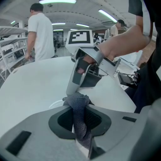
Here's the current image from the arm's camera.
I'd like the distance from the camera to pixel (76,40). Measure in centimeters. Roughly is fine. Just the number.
10
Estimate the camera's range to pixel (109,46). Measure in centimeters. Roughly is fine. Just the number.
11
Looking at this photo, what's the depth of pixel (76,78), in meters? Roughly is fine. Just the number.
0.11
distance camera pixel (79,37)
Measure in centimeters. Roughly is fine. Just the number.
10
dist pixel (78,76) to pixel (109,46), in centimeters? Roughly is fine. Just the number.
12
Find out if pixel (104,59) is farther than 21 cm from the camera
no
